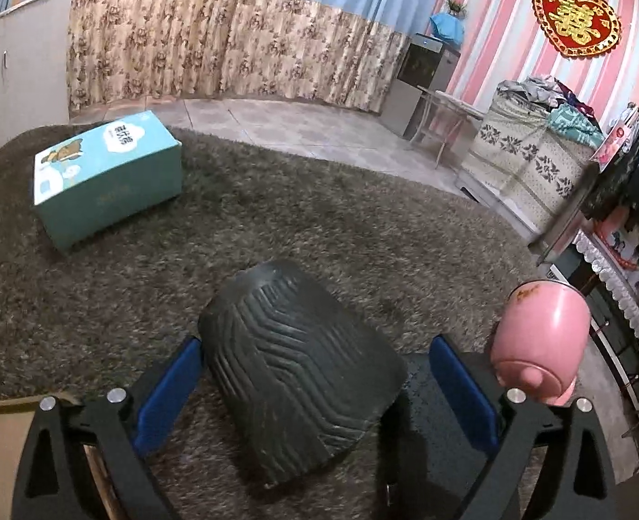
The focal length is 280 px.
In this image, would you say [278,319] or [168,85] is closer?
[278,319]

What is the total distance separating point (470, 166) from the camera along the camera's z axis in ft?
5.552

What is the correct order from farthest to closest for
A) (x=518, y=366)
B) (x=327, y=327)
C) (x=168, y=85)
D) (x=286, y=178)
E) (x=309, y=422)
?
(x=168, y=85), (x=286, y=178), (x=518, y=366), (x=327, y=327), (x=309, y=422)

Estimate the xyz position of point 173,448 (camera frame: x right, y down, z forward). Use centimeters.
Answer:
(-6.4, 8.4, 9.3)

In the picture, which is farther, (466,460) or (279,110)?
(279,110)

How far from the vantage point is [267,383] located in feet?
0.286

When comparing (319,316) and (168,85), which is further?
(168,85)

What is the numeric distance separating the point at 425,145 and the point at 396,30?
1159mm

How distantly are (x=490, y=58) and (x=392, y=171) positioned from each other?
60.54 inches

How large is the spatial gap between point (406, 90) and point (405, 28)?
658 millimetres

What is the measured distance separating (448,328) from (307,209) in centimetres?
13.9

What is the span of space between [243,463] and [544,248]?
7.247ft

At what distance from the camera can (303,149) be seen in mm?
1543

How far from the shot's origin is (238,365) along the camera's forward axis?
0.090 meters

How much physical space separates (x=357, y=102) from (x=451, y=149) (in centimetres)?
98.9

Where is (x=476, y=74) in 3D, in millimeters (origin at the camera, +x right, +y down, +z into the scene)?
(1384, -1612, 1800)

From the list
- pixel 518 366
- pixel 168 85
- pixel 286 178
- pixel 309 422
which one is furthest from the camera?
pixel 168 85

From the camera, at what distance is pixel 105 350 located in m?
0.110

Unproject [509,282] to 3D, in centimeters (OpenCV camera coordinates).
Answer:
(18.9, 2.3, 23.5)

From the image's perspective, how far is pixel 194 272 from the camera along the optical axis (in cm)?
15.9

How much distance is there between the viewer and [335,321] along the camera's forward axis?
0.107 meters

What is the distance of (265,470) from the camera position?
2.91 inches

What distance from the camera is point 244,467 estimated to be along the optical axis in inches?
3.84
